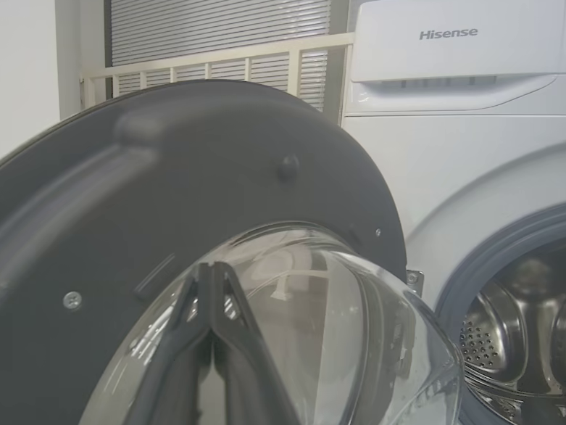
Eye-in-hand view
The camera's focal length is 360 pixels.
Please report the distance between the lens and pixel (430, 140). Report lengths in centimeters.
41 cm

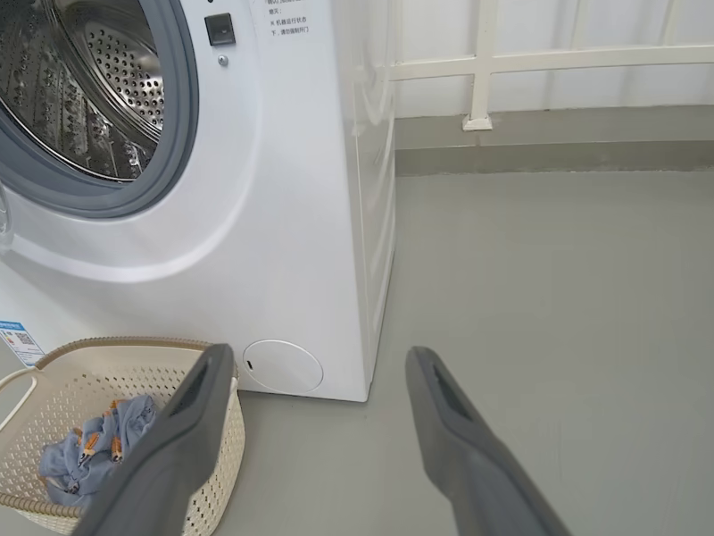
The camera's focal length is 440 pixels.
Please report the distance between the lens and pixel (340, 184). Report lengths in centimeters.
38 cm

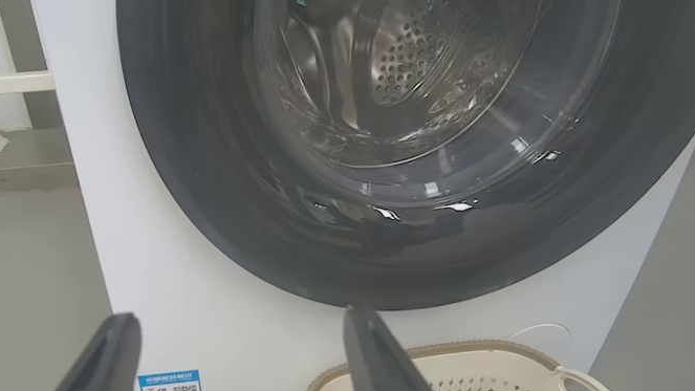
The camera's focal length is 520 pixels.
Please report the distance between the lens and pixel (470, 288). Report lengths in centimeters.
52 cm

